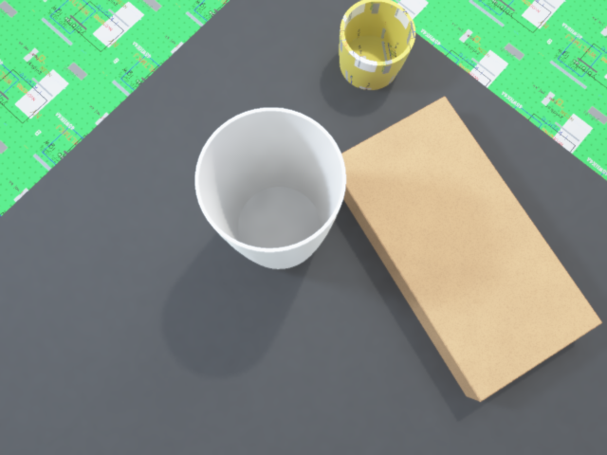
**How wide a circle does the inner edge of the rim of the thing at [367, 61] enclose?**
54 mm

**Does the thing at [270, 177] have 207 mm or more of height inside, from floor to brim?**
no

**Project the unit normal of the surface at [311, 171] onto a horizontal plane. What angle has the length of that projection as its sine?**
87°

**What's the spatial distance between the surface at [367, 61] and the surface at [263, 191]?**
134 mm

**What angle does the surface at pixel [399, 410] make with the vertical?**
90°

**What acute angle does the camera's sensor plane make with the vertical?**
78°

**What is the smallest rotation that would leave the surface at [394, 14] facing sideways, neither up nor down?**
2°

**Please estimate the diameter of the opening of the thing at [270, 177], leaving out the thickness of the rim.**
82 mm

